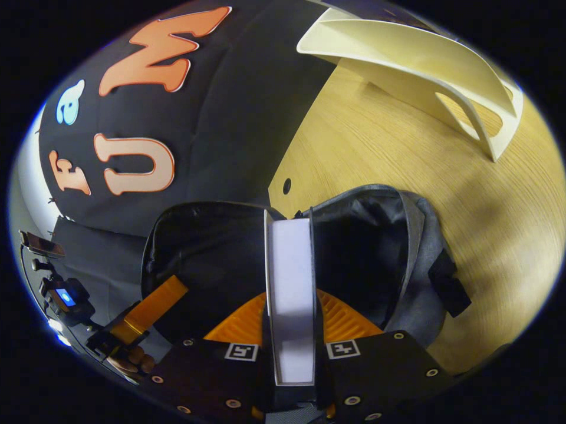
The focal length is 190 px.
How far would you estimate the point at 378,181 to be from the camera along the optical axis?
0.27 metres

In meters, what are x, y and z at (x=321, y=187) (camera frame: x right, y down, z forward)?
(0.089, -0.065, 0.428)

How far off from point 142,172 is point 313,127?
60.4cm

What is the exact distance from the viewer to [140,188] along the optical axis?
1.922 feet

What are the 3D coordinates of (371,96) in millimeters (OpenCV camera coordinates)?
(174, -262, 279)

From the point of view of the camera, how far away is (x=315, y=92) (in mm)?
474

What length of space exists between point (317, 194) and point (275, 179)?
326mm

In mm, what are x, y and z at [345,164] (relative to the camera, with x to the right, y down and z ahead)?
(125, -110, 354)

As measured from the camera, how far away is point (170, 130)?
0.44 metres

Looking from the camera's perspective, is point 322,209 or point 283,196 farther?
point 283,196

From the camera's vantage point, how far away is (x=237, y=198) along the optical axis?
80.3 cm

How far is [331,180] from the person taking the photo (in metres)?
0.40

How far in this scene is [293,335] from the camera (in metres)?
0.10

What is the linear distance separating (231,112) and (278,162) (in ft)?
0.95

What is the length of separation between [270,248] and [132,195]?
763 millimetres

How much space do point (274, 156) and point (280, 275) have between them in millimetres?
610

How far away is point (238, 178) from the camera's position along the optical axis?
70.8 centimetres

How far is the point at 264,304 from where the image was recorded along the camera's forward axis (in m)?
0.12

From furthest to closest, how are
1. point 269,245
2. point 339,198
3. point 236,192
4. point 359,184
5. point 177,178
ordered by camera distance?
point 236,192, point 177,178, point 359,184, point 339,198, point 269,245

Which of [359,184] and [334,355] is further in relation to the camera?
[359,184]

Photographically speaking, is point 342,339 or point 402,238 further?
point 402,238

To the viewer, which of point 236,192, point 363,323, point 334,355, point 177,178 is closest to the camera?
point 334,355

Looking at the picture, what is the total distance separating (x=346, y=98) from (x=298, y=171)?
0.28m
